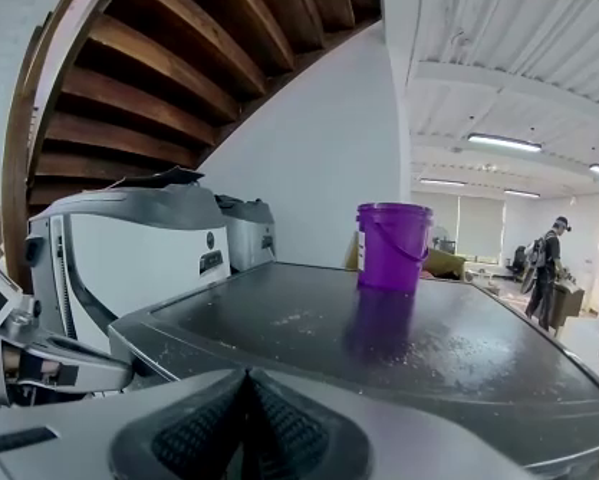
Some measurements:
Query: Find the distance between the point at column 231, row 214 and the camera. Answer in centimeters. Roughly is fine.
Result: Approx. 109 cm.
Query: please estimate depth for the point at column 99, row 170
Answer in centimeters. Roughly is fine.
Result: Approx. 106 cm.
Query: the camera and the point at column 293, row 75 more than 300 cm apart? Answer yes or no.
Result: No.
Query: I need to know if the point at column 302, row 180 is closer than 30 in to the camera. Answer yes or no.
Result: No.
